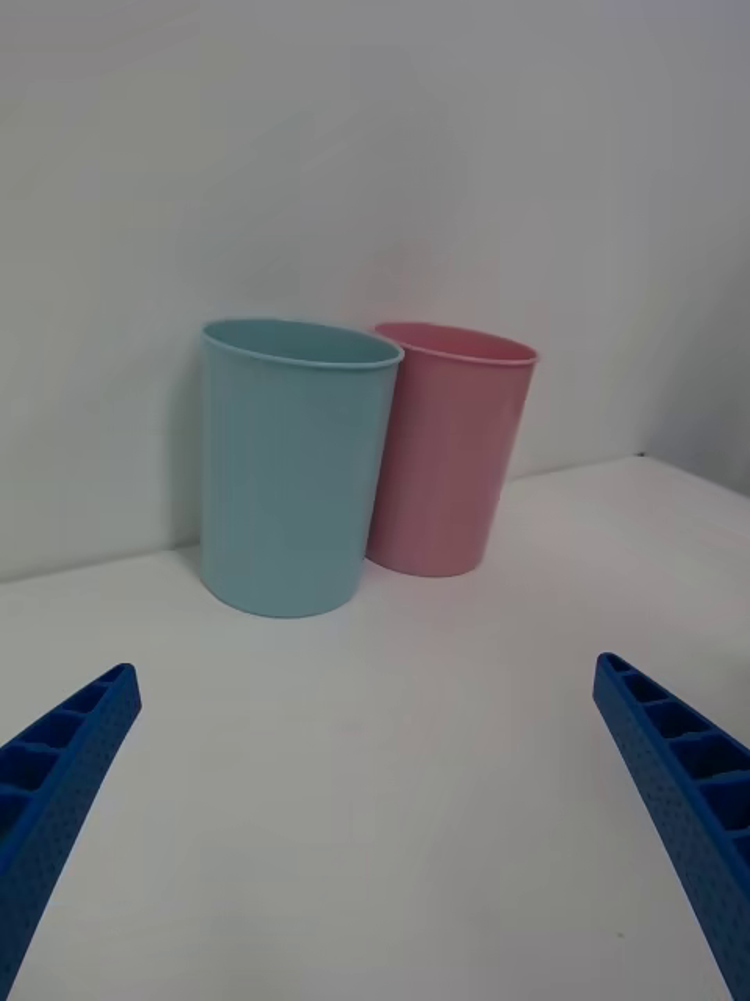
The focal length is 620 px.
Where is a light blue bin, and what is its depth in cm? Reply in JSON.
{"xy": [292, 443], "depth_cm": 45.1}
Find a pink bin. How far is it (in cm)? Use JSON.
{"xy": [453, 415], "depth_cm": 54.2}
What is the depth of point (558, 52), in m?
0.627
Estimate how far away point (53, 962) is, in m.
0.256
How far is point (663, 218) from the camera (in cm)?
83.5
